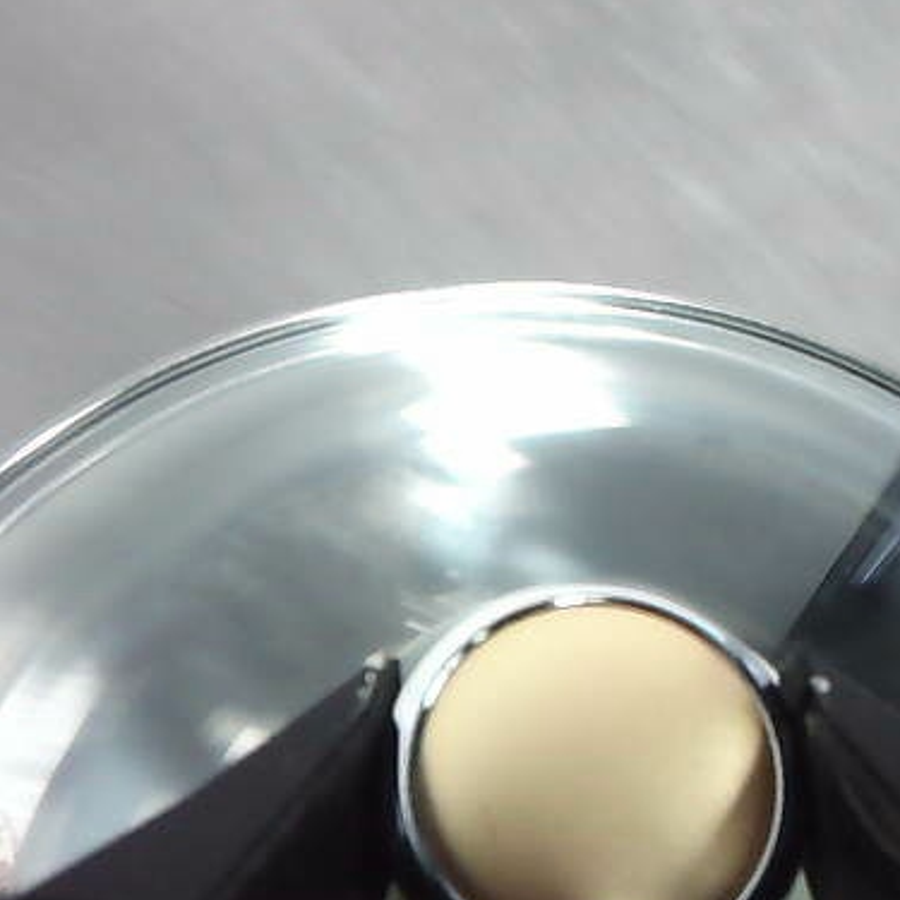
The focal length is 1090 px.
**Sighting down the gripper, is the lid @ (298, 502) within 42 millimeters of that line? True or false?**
false

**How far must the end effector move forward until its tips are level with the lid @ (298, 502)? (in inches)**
3.1

